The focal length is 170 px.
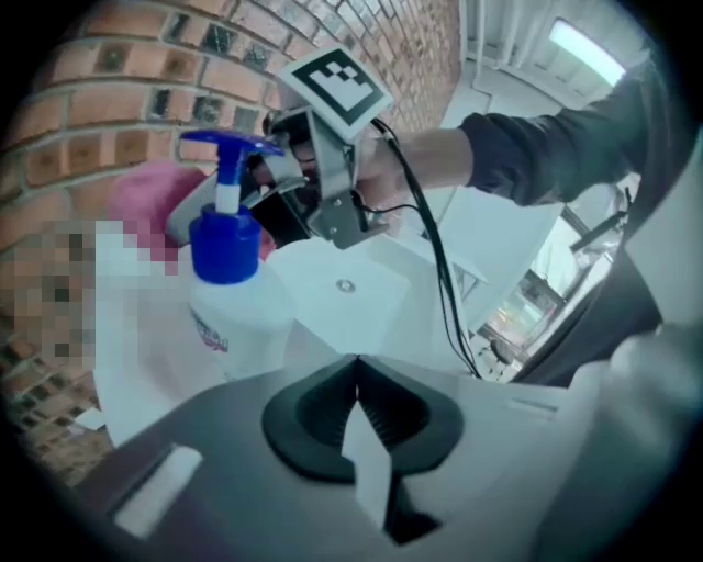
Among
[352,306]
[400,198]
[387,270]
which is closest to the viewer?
[400,198]

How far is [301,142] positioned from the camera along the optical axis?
104mm

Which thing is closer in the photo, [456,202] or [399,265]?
[399,265]

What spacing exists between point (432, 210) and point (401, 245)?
3.564 feet

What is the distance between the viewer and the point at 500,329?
1.907 meters

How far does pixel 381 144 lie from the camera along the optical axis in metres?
0.125

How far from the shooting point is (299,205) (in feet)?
0.430

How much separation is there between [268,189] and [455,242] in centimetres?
177.5

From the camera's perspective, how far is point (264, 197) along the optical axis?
109 mm

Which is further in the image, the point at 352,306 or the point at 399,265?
the point at 399,265

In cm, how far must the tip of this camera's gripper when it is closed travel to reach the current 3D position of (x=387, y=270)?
62.2

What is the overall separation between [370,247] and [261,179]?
654mm

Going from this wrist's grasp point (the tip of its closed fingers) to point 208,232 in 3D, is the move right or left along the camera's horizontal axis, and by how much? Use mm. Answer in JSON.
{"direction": "left", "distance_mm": 69}

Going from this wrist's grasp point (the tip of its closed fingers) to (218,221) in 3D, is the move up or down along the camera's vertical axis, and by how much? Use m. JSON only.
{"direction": "up", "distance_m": 0.077}

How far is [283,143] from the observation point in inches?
3.99

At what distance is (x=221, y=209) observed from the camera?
0.193 ft

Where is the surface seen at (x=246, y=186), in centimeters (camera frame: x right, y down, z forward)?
(-7.7, -6.5, 10.0)

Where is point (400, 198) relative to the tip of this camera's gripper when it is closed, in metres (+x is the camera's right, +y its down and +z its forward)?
(0.038, -0.129, 0.038)

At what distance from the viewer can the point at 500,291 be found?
1.467 m

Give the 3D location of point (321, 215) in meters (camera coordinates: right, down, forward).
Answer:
(-0.026, -0.051, 0.134)

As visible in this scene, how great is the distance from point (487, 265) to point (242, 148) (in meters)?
1.999

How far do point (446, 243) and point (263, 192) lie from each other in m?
1.758

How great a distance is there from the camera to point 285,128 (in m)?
0.101

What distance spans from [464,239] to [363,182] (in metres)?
1.727

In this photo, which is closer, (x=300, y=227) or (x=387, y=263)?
(x=300, y=227)

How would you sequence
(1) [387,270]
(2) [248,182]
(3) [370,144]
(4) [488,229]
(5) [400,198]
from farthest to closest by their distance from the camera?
(4) [488,229] → (1) [387,270] → (5) [400,198] → (3) [370,144] → (2) [248,182]

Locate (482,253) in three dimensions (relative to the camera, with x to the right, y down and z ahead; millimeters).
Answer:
(1317, -235, 1420)
